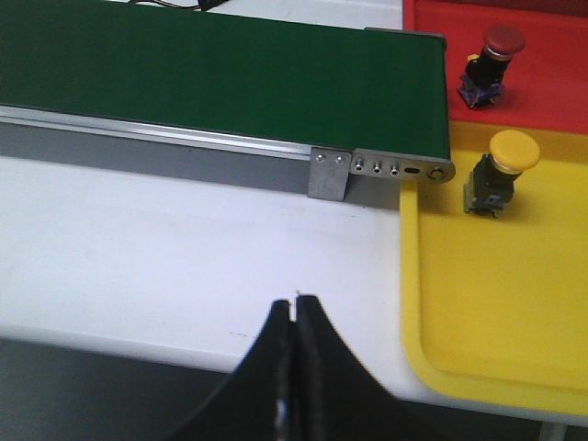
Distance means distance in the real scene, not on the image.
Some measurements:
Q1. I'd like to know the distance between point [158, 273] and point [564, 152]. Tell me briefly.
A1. The distance is about 38.7 cm.

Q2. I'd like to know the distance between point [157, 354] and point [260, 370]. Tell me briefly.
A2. The distance is about 28.1 cm.

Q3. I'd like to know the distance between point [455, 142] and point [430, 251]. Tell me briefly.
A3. The distance is about 12.3 cm.

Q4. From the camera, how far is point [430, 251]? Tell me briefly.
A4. Looks like 38.3 cm.

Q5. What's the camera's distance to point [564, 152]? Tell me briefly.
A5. 43.3 cm or so.

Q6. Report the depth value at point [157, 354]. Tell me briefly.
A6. Maybe 33.4 cm.

